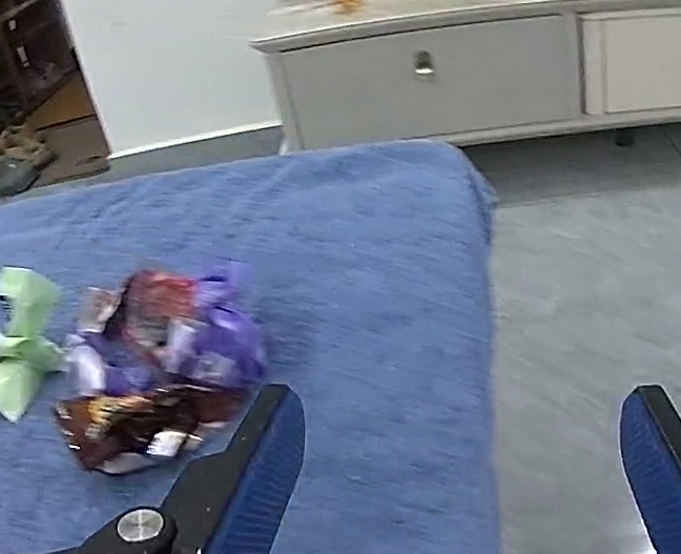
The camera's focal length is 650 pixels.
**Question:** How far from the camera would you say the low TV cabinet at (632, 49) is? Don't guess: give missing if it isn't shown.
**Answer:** 44.3 inches

